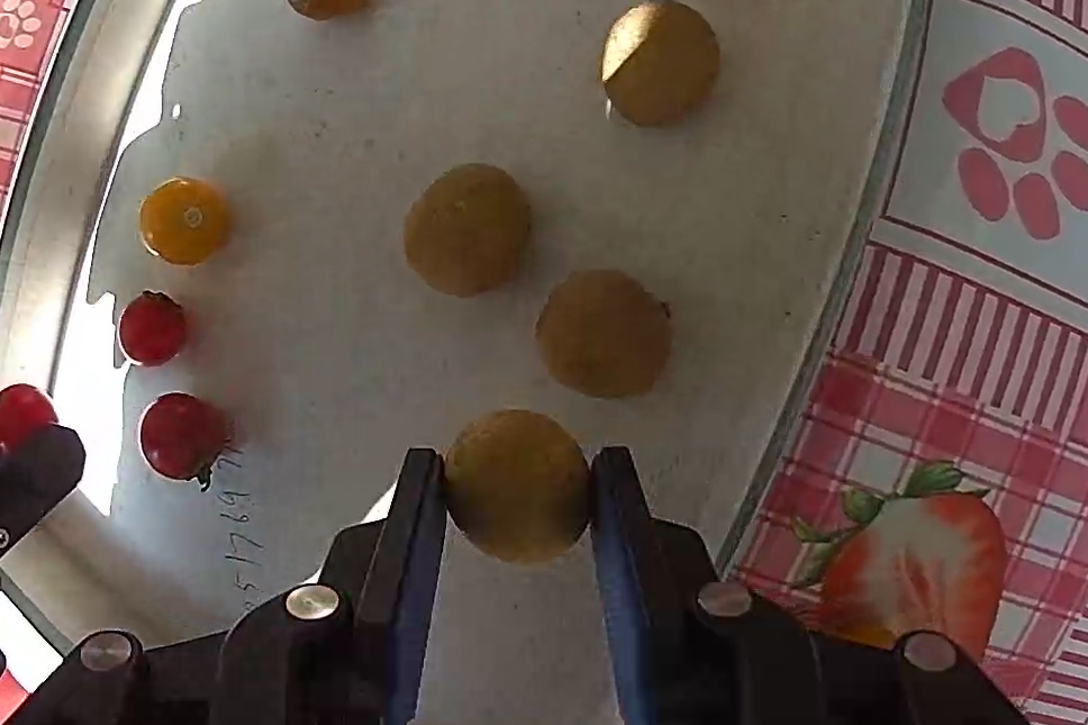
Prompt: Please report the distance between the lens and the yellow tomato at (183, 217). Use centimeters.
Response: The depth of the yellow tomato at (183, 217) is 16.2 centimeters.

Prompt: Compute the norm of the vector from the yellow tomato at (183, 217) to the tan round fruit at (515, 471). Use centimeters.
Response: As the crow flies, the yellow tomato at (183, 217) to the tan round fruit at (515, 471) is 11.1 centimeters.

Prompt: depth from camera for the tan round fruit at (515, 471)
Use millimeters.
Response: The range from the camera to the tan round fruit at (515, 471) is 107 millimeters.

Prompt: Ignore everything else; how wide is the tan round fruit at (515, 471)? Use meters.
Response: The tan round fruit at (515, 471) is approximately 0.023 meters in width.

